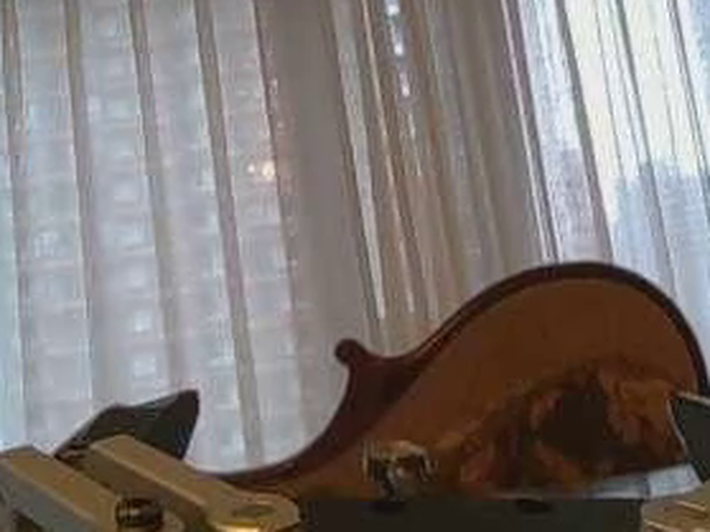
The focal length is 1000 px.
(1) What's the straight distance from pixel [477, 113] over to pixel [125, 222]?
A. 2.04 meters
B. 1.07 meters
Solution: B. 1.07 meters
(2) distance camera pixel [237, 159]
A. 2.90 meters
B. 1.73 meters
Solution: A. 2.90 meters
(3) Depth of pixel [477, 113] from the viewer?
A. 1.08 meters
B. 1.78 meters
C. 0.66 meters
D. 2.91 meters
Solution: D. 2.91 meters
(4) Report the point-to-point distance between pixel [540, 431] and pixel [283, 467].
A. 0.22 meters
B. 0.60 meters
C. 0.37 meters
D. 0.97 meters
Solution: B. 0.60 meters
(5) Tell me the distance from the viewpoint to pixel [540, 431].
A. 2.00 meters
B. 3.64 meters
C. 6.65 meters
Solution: A. 2.00 meters
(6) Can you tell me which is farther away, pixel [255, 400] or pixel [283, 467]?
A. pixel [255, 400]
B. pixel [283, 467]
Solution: A. pixel [255, 400]
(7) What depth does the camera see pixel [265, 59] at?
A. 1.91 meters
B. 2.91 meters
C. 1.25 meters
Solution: B. 2.91 meters
